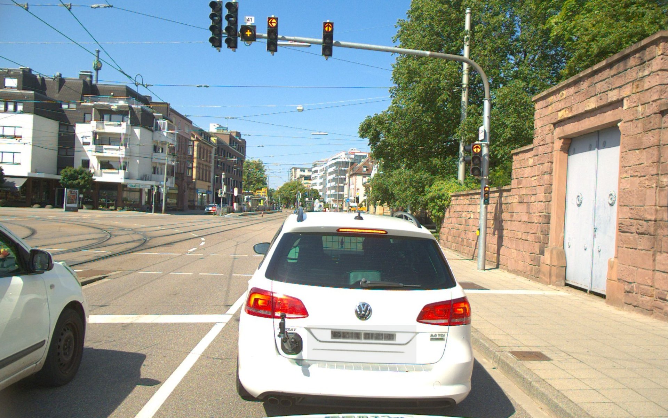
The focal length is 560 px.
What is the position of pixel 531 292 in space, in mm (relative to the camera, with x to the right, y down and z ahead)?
(3523, 1516, 10325)

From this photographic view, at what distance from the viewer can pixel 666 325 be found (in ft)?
23.8

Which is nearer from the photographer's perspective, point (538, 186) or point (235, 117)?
point (538, 186)

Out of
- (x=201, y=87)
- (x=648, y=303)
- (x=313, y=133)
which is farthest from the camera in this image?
(x=313, y=133)

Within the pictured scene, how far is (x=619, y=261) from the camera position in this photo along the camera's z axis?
29.4ft

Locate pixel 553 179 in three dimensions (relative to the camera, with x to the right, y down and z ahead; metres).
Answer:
(4.49, -0.52, 11.78)

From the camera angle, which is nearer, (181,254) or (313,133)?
(181,254)

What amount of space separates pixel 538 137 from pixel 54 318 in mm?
10864

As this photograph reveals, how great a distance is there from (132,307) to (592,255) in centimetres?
805

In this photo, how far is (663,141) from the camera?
799cm

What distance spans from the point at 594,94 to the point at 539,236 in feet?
11.1

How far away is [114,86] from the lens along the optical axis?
72950 mm

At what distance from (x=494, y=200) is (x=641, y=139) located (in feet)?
25.0

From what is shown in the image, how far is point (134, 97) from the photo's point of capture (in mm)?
76047

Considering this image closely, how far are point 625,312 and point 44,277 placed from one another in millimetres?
7546

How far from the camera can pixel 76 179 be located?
6433 centimetres

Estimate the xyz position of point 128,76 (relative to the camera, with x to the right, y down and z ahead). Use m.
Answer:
(-6.84, -3.98, 18.18)

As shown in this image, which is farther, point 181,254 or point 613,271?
point 181,254

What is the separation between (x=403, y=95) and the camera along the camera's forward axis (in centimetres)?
2733

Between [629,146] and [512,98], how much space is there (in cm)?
1119

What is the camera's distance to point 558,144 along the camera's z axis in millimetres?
11695

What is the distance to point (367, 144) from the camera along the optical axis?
30.0 metres

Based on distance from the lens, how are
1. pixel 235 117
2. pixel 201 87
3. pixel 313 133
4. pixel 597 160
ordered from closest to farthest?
1. pixel 597 160
2. pixel 201 87
3. pixel 235 117
4. pixel 313 133
